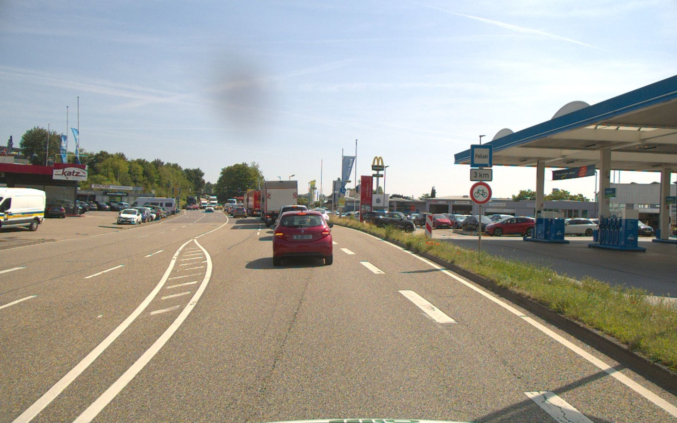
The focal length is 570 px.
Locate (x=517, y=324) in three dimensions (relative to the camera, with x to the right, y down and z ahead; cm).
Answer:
(229, 147, 753)

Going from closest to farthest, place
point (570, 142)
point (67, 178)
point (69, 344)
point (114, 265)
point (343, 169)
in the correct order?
point (69, 344) < point (114, 265) < point (570, 142) < point (67, 178) < point (343, 169)

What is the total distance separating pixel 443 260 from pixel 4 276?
37.6ft

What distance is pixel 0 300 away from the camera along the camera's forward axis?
411 inches

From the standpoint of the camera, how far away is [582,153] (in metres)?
34.8

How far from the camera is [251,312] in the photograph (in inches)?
339

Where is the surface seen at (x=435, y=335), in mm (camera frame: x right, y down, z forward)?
(1107, 1468, 6871)

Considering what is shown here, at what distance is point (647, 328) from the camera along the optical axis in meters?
6.36

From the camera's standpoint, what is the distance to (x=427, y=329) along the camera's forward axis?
23.9 ft

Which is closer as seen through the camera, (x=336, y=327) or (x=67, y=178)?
(x=336, y=327)

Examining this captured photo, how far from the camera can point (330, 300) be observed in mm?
9511

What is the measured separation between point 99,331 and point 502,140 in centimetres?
2736

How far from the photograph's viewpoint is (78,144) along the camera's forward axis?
198ft

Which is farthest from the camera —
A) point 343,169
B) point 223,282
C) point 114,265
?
point 343,169

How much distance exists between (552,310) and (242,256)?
41.8 feet

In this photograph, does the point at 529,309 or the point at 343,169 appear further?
the point at 343,169

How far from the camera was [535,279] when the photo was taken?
10.5 m

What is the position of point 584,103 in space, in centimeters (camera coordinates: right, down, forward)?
(977, -407, 2317)

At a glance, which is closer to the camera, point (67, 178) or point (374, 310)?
point (374, 310)

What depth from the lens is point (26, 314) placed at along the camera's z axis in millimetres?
8876

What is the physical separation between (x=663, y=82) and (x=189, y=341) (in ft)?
55.1

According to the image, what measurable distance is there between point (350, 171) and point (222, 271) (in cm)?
4803

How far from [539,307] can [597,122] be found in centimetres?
1587
